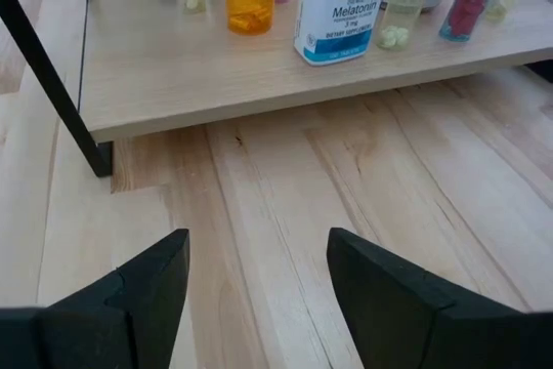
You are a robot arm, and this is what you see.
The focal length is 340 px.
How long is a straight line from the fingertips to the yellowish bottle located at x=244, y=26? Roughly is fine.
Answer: 224 millimetres
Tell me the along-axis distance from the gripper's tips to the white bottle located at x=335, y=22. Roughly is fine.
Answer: 144 millimetres
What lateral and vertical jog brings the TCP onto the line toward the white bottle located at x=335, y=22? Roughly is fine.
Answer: 55 millimetres right and 79 millimetres up
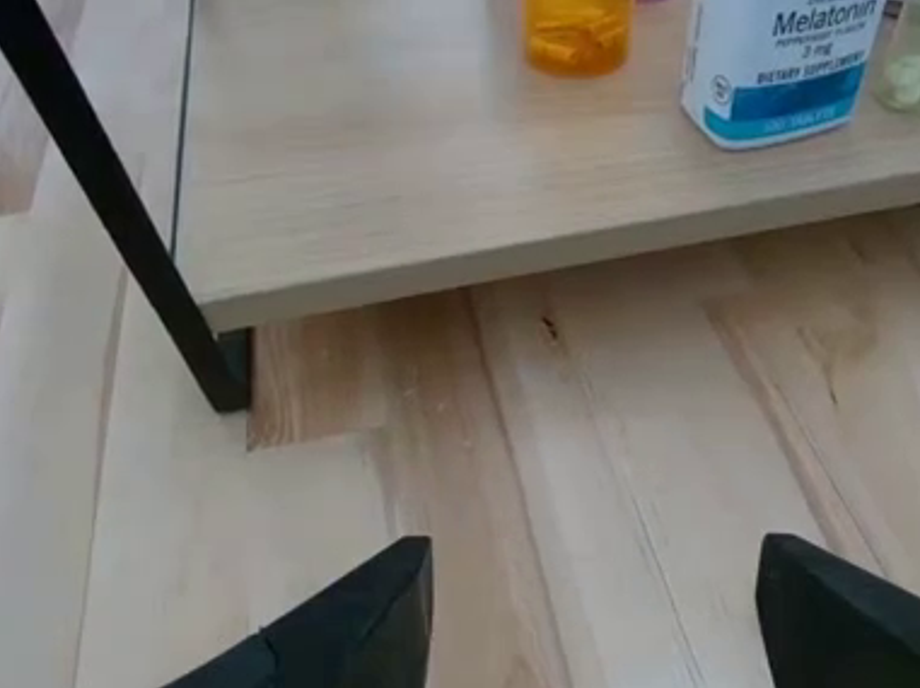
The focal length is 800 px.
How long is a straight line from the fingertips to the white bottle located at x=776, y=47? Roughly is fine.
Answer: 174 millimetres
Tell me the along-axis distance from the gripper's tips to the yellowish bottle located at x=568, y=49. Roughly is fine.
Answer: 206 millimetres
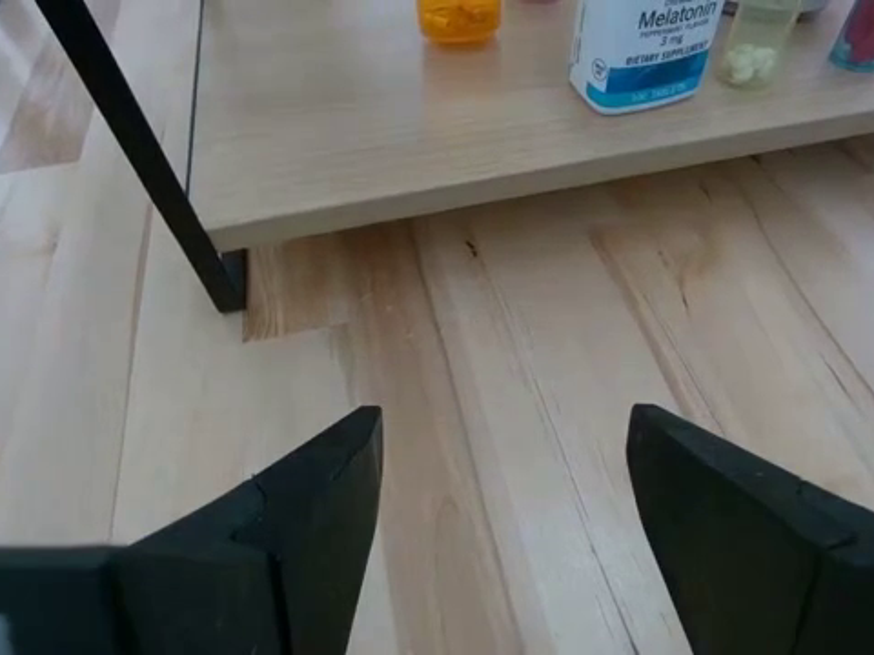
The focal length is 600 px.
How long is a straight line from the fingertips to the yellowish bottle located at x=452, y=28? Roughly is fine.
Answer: 228 millimetres
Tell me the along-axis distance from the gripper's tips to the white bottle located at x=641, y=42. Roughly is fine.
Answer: 146 millimetres
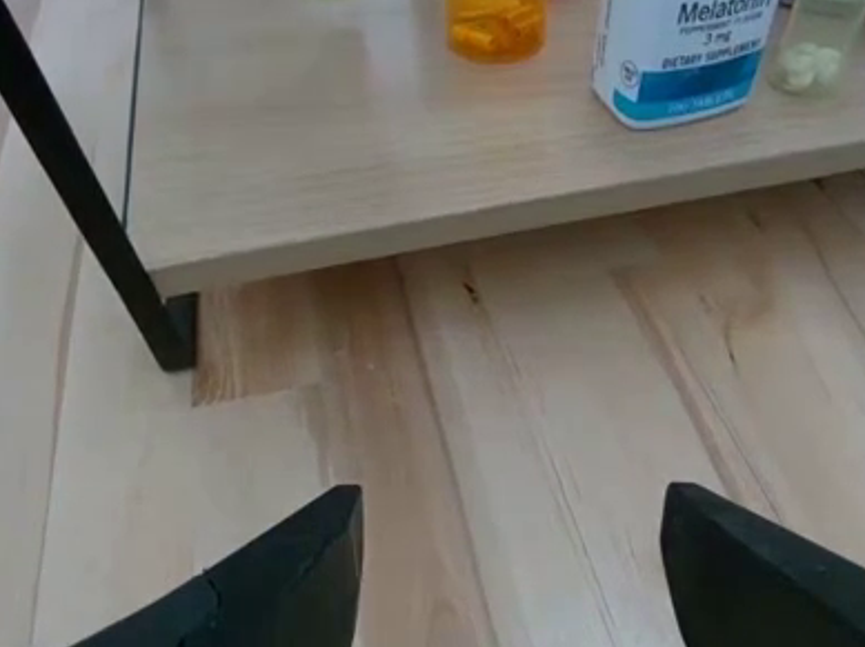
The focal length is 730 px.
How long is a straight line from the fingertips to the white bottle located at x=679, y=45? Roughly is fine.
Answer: 174 millimetres
